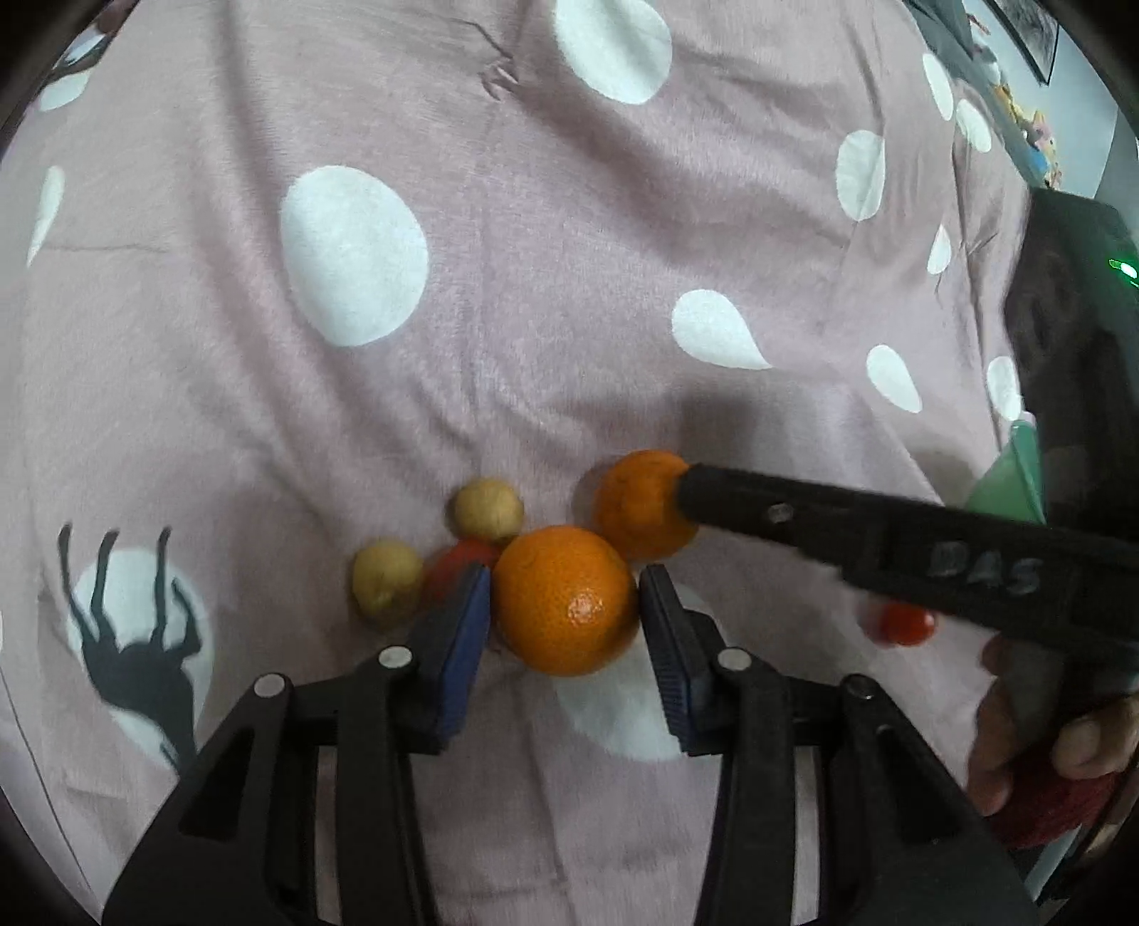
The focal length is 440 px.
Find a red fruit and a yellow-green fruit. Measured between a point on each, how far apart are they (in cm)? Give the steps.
Red fruit: pixel (436, 577), depth ≈ 13.4 cm
Yellow-green fruit: pixel (488, 509), depth ≈ 15.0 cm
Difference across the image ≈ 2.6 cm
Depth difference = 15.0 - 13.4 = 1.6 cm
Total distance = sqrt(difference across the image^2 + depth difference^2) = sqrt(2.6^2 + 1.6^2) = 3.1 cm
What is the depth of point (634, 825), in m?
0.104
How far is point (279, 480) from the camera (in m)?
0.117
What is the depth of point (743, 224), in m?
0.211
